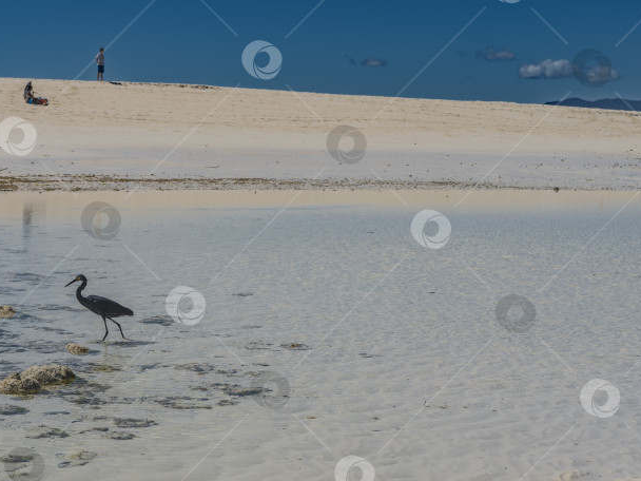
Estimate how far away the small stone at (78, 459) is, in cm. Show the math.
Edge pixels: (60, 461), (96, 457)
Actual span: about 25.3 cm
Apparent span = sqrt((96 - 60)^2 + (461 - 457)^2) = 36 px
Focal length: about 870 px
Distance from the camera = focal length * actual span / apparent span = 870 * 25.3 / 36 = 611.4 cm
